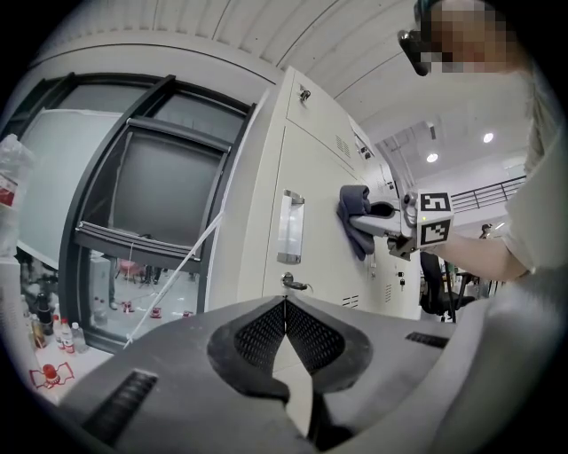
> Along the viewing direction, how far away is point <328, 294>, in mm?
About 217mm from the camera.
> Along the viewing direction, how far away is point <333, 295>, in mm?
About 223mm from the camera.
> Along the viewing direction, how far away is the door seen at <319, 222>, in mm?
About 233mm from the camera.
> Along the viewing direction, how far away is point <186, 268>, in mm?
About 637mm from the camera.
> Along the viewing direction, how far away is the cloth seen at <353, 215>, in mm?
About 254mm from the camera.
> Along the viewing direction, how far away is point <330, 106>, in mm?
About 413mm from the camera.
